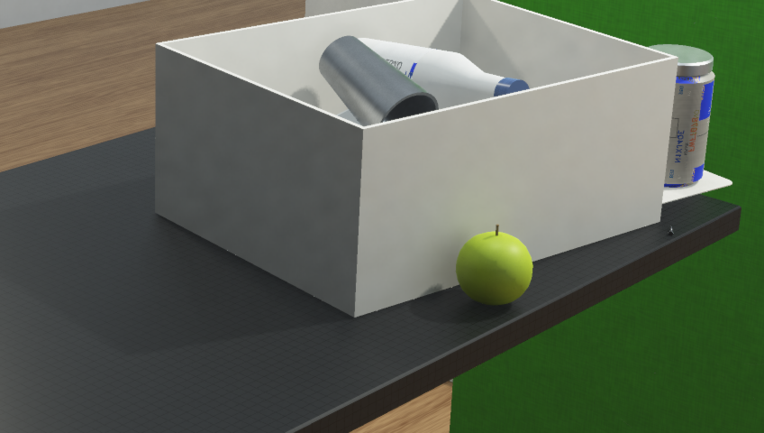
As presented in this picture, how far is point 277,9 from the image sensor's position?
5.670 metres

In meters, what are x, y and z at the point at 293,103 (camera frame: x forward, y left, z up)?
(1.543, 0.076, 0.097)

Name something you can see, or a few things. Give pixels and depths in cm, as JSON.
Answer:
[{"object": "cup", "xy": [371, 84], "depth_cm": 162.5}]

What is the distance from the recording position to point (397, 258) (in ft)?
5.096

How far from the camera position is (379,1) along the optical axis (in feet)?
10.310

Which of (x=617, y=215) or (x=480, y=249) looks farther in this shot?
(x=617, y=215)

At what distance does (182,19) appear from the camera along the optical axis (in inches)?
216.72

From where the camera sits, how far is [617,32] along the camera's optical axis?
7.565ft

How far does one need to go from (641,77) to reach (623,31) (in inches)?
24.05

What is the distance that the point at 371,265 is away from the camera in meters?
1.534

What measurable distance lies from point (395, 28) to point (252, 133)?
13.14 inches

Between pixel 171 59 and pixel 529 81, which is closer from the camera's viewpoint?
pixel 171 59

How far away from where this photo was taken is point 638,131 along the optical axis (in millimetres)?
1723

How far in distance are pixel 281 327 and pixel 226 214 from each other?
17.8 cm

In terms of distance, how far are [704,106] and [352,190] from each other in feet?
1.678

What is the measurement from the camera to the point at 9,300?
1.540 m

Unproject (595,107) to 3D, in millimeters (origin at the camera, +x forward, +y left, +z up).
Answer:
(1670, -199, 101)
